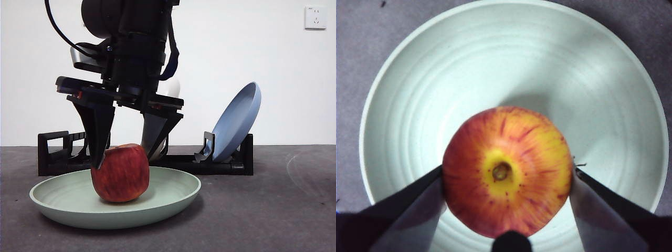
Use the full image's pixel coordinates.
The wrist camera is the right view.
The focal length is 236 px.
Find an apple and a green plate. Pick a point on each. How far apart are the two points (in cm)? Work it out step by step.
Apple: pixel (506, 168), depth: about 11.2 cm
Green plate: pixel (598, 79), depth: about 16.3 cm
Offset in the image plane: about 8.1 cm
Depth offset = 16.3 - 11.2 = 5.1 cm
Distance = sqrt(offset in the image plane^2 + depth offset^2) = sqrt(8.1^2 + 5.1^2) = 9.6 cm
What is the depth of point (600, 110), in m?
0.168
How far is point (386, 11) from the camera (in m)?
0.166
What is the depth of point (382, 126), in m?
0.163
